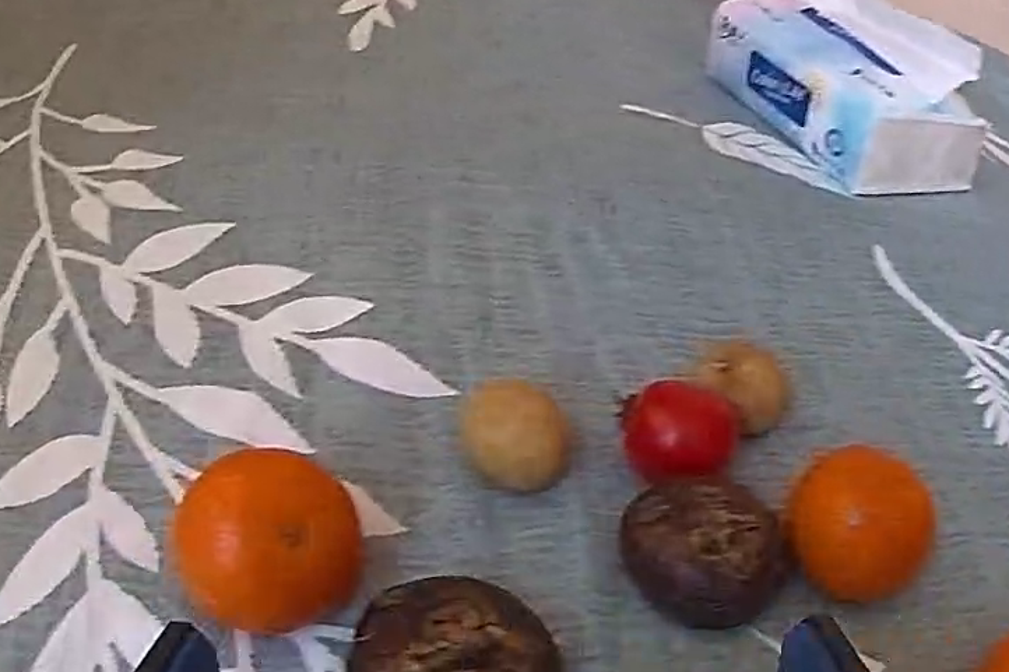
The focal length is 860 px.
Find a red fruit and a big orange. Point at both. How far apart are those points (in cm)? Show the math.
Red fruit: pixel (679, 431), depth ≈ 21.0 cm
Big orange: pixel (269, 539), depth ≈ 16.0 cm
Offset across the image ≈ 9.1 cm
Depth offset = 21.0 − 16.0 = 5.0 cm
Total distance = √(offset across the image² + depth offset²) = √(9.1² + 5.0²) = 10.4 cm
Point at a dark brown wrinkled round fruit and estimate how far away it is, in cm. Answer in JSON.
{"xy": [453, 668], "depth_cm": 15.4}
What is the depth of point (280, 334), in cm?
24.2
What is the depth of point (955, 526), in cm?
22.5
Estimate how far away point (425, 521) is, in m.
0.20
